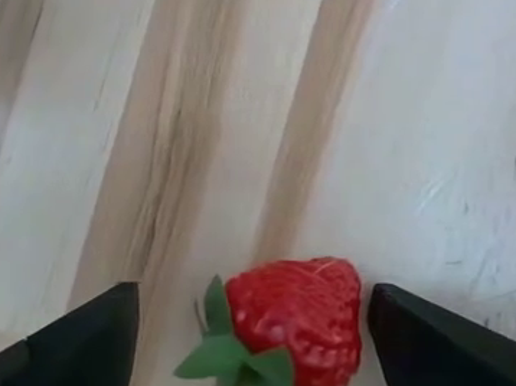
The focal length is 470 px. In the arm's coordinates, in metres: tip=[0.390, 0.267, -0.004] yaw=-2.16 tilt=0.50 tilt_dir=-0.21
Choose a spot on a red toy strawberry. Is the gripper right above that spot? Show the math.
Red toy strawberry: pixel (277, 350)
Where the gripper would land: (257, 303)
Offset right in the image: about 0.006 m
Offset up in the image: about -0.008 m
Image right, in the arm's axes = (cos(yaw), sin(yaw)) = (cos(-2.16), sin(-2.16)) = (-0.556, -0.831)
Image up, in the arm's axes = (-sin(yaw), cos(yaw)) = (0.831, -0.556)
Move = offset right * image right + offset up * image up = 0.006 * (-0.556, -0.831) + (-0.008) * (0.831, -0.556) = (-0.010, -0.001) m
Goal = tip + move = (0.390, 0.267) + (-0.010, -0.001) = (0.380, 0.266) m
Distance to move = sqrt((-0.010)^2 + (-0.001)^2) = 0.010 m
Lined up (within 0.02 m)? 0.010 < 0.02, so yes
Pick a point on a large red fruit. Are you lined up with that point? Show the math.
Large red fruit: pixel (293, 298)
Where the gripper would land: (257, 303)
Offset right in the image: about 0.009 m
Offset up in the image: about 0.001 m
Image right, in the arm's axes = (cos(yaw), sin(yaw)) = (cos(-2.16), sin(-2.16)) = (-0.556, -0.831)
Image up, in the arm's axes = (-sin(yaw), cos(yaw)) = (0.831, -0.556)
Move = offset right * image right + offset up * image up = 0.009 * (-0.556, -0.831) + 0.001 * (0.831, -0.556) = (-0.004, -0.008) m
Goal = tip + move = (0.390, 0.267) + (-0.004, -0.008) = (0.386, 0.259) m
Distance to move = sqrt((-0.004)^2 + (-0.008)^2) = 0.009 m
Lined up (within 0.02 m)? 0.009 < 0.02, so yes
